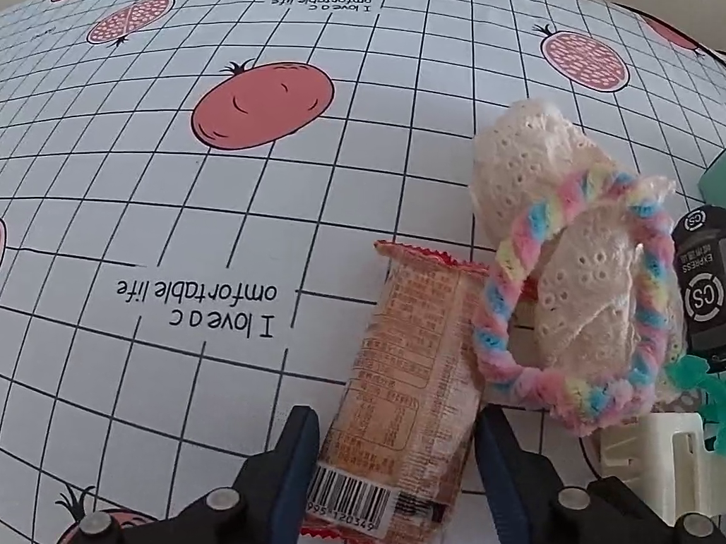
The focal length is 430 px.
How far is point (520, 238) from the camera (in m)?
0.11
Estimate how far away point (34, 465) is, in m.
0.11
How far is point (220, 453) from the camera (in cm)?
12.5
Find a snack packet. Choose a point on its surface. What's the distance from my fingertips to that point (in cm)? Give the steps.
Where the fingertips would meet: pixel (391, 420), depth ≈ 13.1 cm
Snack packet: pixel (385, 486), depth ≈ 10.2 cm
Forward = object depth - fingertip depth = 10.2 - 13.1 = -2.9 cm
Right of the fingertips ≈ -0.2 cm
Down from the fingertips ≈ 1.0 cm
Total distance = sqrt(forward^2 + right^2 + down^2) = sqrt((-2.9)^2 + (-0.2)^2 + 1.0^2) = 3.1 cm
